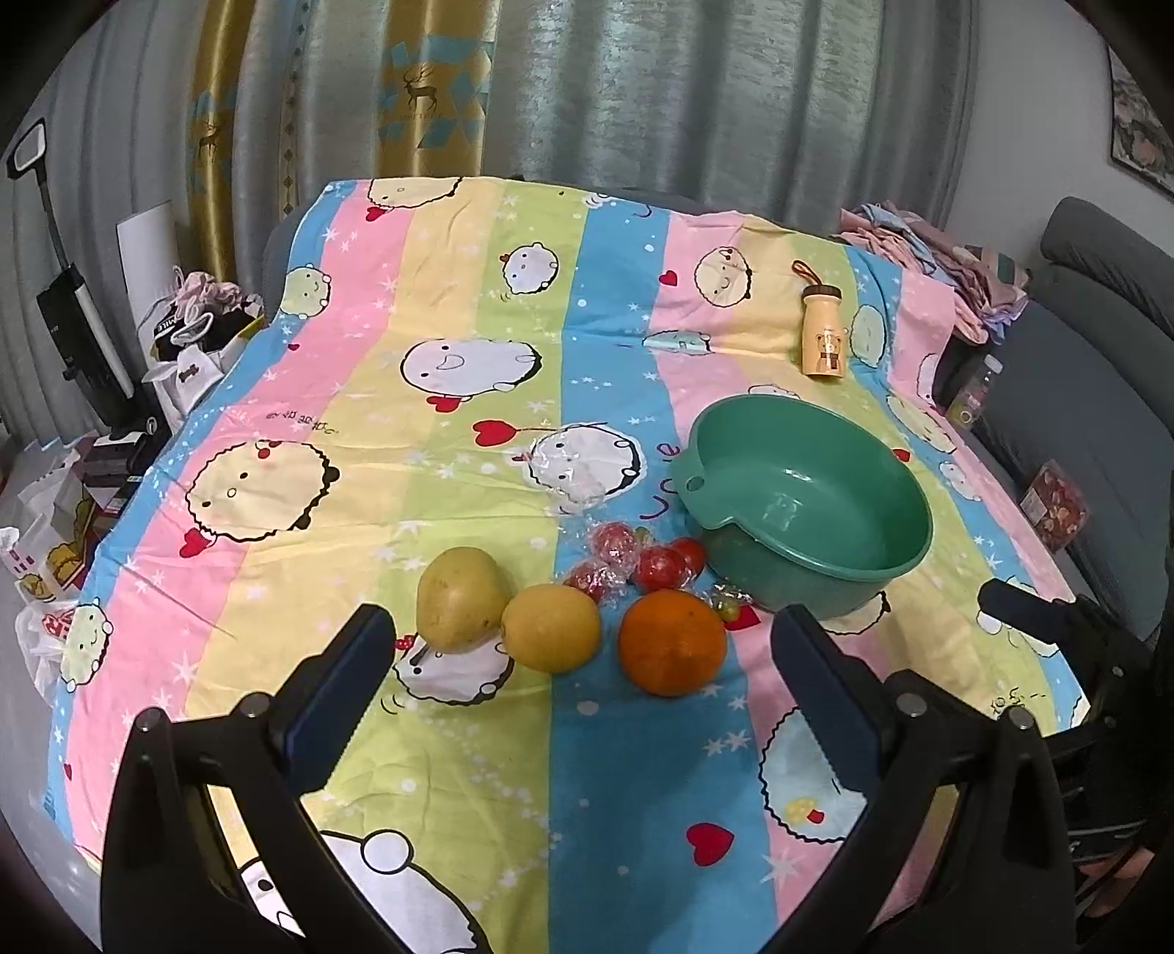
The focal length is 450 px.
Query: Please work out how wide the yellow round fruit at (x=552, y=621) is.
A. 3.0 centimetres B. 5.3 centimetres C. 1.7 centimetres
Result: B.
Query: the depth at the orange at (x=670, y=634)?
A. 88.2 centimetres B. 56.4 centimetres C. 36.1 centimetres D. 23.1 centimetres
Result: D.
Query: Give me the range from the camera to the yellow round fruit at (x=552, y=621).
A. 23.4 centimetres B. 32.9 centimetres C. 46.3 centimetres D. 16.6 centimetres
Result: A.
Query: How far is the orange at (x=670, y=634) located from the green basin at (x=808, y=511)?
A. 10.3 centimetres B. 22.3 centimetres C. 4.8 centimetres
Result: B.
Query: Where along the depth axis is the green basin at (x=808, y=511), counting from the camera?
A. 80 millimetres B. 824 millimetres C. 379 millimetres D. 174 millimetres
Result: C.
